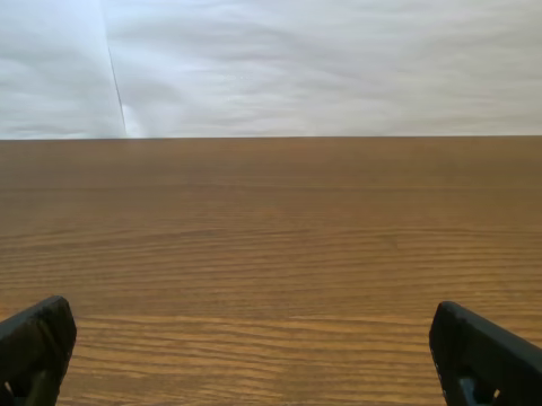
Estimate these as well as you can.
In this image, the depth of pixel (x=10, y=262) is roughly 0.366 meters.
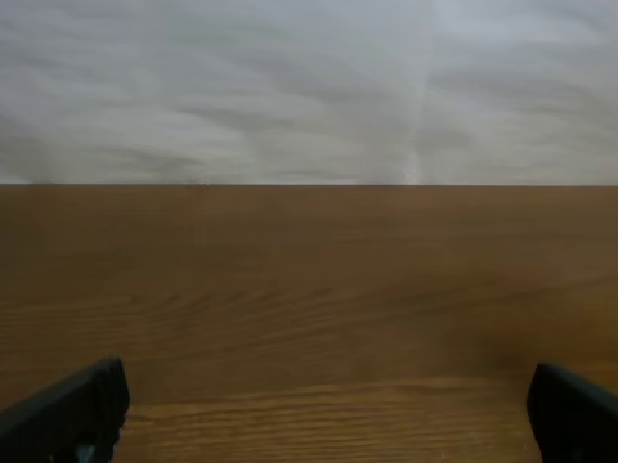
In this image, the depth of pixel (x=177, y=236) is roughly 0.500 meters.
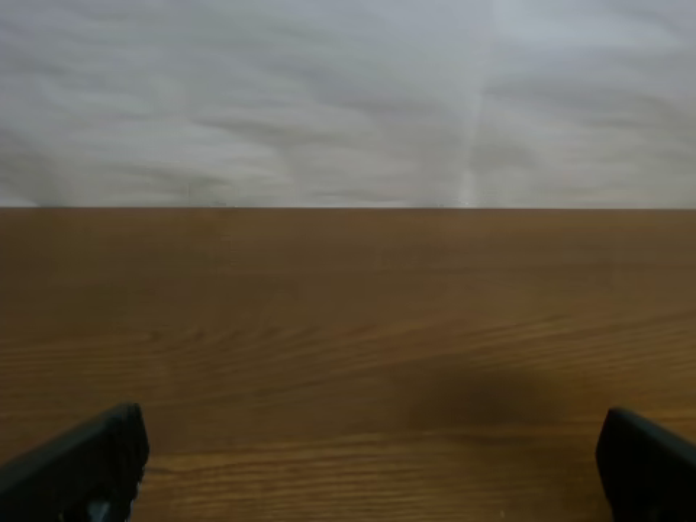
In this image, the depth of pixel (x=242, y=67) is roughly 0.556 meters.
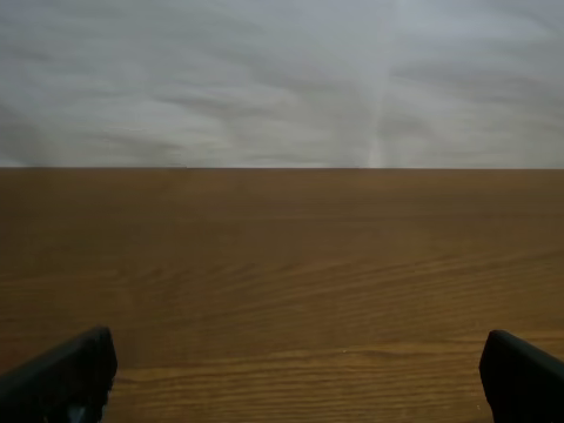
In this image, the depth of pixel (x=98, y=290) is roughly 0.370 meters.
